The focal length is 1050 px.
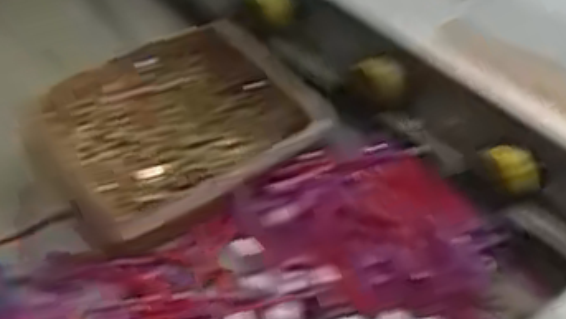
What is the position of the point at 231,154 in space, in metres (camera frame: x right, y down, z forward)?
(-0.044, -0.004, 0.913)

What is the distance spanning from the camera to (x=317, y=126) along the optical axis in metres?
0.909

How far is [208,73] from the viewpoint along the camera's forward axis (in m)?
1.006

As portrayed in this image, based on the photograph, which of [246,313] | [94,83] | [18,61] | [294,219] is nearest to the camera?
[246,313]

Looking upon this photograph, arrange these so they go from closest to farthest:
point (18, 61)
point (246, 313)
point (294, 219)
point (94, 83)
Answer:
1. point (246, 313)
2. point (294, 219)
3. point (94, 83)
4. point (18, 61)

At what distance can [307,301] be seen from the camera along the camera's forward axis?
79.7 centimetres

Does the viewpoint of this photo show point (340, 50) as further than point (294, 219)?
Yes

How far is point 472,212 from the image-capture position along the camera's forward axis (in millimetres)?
853

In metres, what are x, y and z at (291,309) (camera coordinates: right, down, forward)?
(0.006, 0.113, 0.789)

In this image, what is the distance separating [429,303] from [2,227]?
37.6 cm

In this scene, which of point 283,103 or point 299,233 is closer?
point 299,233

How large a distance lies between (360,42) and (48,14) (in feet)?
1.270

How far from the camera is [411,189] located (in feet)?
2.867

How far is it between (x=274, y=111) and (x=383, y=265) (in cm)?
21.4

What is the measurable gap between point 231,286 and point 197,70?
26.5 cm

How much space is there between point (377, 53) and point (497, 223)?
20.7 cm

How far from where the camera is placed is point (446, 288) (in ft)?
2.643

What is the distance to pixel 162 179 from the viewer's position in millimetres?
894

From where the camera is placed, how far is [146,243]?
2.808ft

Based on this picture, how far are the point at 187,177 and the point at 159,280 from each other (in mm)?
101

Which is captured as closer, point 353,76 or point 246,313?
point 246,313

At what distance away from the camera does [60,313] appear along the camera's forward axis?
0.806 m

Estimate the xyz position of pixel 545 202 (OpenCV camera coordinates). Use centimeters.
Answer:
(20.9, 3.4, 83.8)
